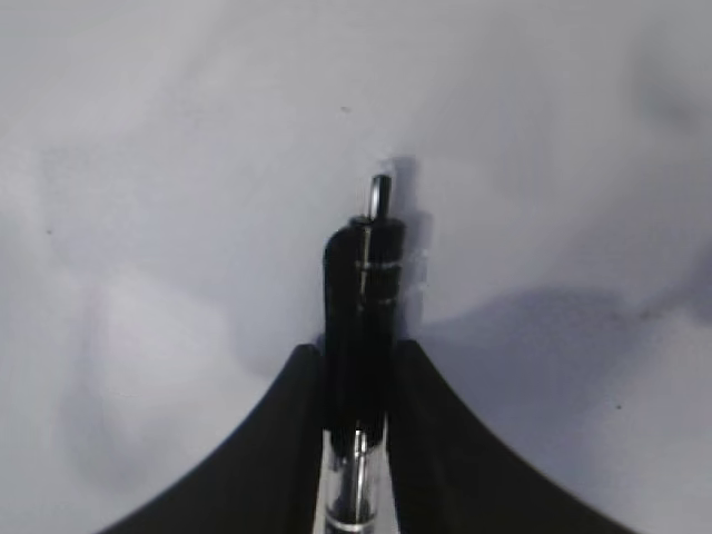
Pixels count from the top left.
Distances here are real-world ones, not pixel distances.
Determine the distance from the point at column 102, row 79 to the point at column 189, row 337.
approx. 59 millimeters
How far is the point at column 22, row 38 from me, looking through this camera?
approx. 115 millimeters
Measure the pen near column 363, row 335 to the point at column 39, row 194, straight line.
approx. 79 millimeters
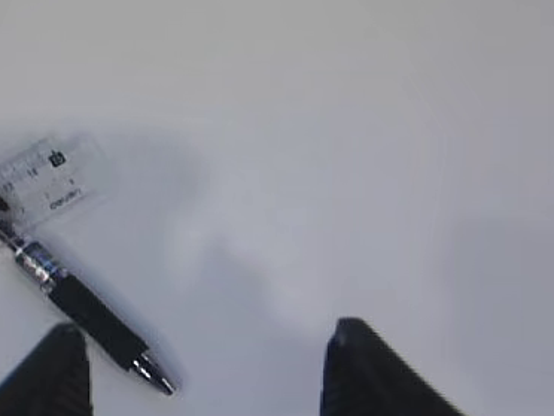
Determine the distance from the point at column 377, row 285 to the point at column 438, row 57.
approx. 99 millimeters
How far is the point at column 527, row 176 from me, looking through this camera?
approx. 287 millimeters
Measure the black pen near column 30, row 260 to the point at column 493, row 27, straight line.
approx. 206 millimeters
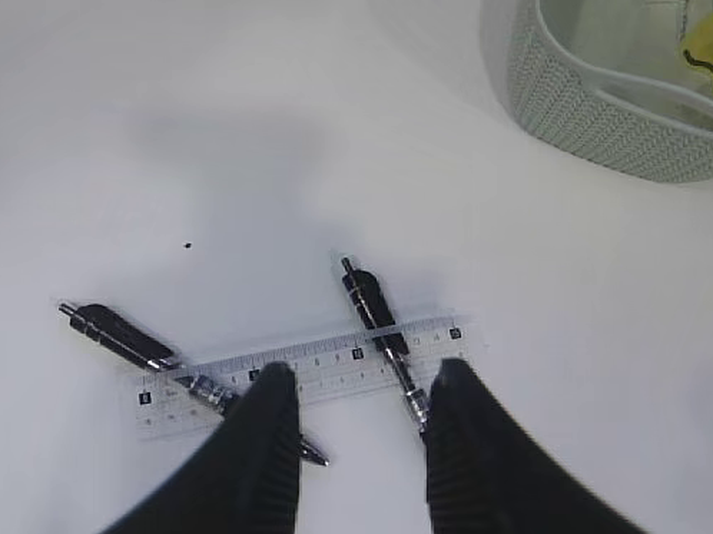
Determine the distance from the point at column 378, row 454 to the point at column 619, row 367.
approx. 131 millimeters
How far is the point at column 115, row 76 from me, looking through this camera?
approx. 385 millimeters
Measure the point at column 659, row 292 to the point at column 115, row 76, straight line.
approx. 316 millimeters
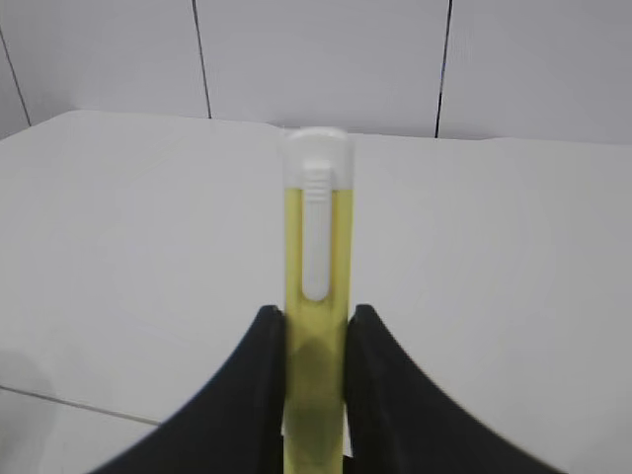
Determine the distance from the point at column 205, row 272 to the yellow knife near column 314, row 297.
approx. 387 millimeters
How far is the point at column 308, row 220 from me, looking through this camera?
approx. 102 millimeters
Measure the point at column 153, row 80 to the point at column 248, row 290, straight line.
approx. 620 millimeters
